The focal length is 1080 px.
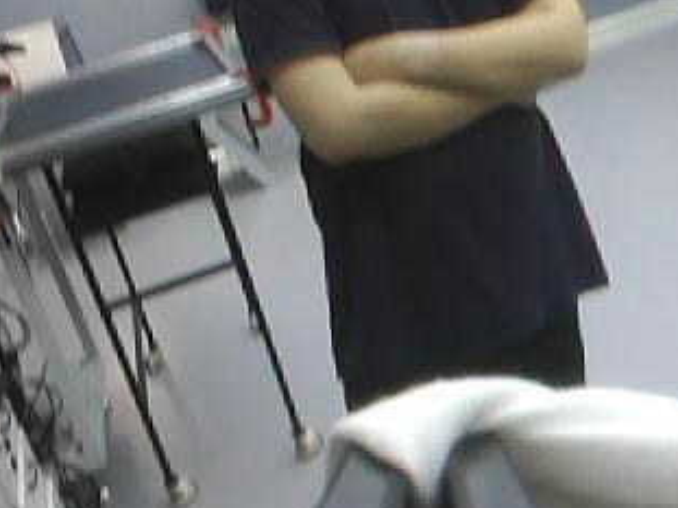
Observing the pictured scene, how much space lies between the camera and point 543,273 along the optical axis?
142.8 centimetres

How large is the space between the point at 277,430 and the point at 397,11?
2.08 metres

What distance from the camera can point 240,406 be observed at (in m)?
3.39

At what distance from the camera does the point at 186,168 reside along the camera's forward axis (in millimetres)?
2937

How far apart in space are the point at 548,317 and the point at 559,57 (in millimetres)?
359

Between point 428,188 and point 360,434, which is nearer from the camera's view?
point 360,434

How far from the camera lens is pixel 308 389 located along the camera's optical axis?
131.46 inches

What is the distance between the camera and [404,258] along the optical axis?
4.489 ft

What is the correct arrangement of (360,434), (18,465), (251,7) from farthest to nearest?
1. (18,465)
2. (251,7)
3. (360,434)

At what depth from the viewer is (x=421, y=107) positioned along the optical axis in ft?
4.16

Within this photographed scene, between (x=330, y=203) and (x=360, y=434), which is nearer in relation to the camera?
(x=360, y=434)

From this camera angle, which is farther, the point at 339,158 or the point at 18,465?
the point at 18,465

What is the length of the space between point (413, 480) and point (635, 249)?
345.6 cm

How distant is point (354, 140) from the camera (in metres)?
1.26

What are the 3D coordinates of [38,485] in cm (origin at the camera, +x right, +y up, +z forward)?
(-68.3, -52.8, 255.8)

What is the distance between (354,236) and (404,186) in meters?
0.10

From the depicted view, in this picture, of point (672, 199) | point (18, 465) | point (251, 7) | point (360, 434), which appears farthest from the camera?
point (672, 199)

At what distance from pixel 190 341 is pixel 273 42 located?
2812 millimetres

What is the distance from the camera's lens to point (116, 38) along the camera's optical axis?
5.23m

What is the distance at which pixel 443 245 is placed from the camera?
1360mm

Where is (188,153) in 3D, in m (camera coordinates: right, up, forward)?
(-0.409, 0.275, 2.981)

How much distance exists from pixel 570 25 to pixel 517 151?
0.579 feet

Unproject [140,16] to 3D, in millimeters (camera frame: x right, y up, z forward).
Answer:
(-940, 1137, 5213)
